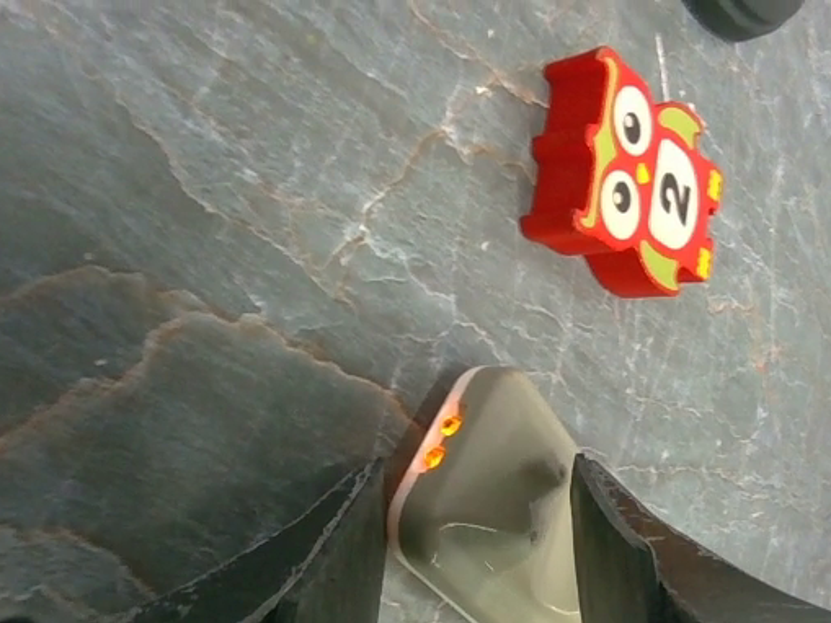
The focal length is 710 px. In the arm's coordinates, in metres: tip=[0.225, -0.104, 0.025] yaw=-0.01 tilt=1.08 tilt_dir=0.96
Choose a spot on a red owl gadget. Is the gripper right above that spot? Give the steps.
Red owl gadget: at (629, 186)
Where the gripper would land: (465, 481)
Gap right in the picture ~ 0.055 m
Gap up in the picture ~ 0.072 m
Picture right, in the arm's axes = (cos(yaw), sin(yaw)) = (cos(-0.01), sin(-0.01)) = (1.000, -0.010)
Picture up, in the arm's axes = (-sin(yaw), cos(yaw)) = (0.010, 1.000)
Move = gap right * picture right + gap up * picture up = 0.055 * (1.000, -0.010) + 0.072 * (0.010, 1.000) = (0.056, 0.071) m
Target = tip + move = (0.225, -0.104) + (0.056, 0.071) = (0.281, -0.033) m
Length of the move = sqrt(0.056**2 + 0.071**2) = 0.090 m
Lined up (within 0.02 m)? 0.090 >= 0.02, so no
